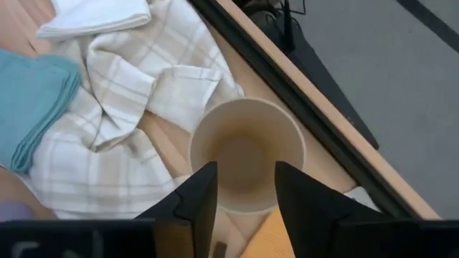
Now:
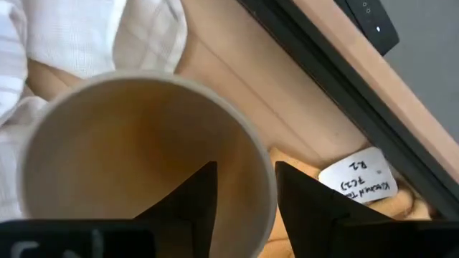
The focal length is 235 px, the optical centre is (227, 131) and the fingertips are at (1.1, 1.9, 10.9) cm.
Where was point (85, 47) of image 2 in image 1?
[183, 105]
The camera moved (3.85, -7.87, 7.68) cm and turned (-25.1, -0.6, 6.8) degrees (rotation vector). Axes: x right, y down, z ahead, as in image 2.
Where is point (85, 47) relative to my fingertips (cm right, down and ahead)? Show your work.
Match in image 1: (183, 105)
Lens distortion: small
Without the rotation = (183, 105) rotated by (25.1, 0.6, -6.8) degrees = (169, -5)
Parallax in x = 169 − 85 = 84 px
Pixels from centre = 169 − 227 = -58 px
Depth = (focal length × move right − pixels from centre × move ahead) / parallax = (235 × 3.85 − (-58) × 7.68) / 84 = (904.75 − (-445.44)) / 84 = 1350.19 / 84 = 16.1 cm
Right of the camera ≈ -9.9 cm
Down from the camera ≈ -5.8 cm
Offset = (right, down, depth) − fingertips = (-9.9, -5.8, 16.1) − (1.1, 1.9, 10.9) = (-11.0, -7.7, 5.2) cm
Between the fingers? no
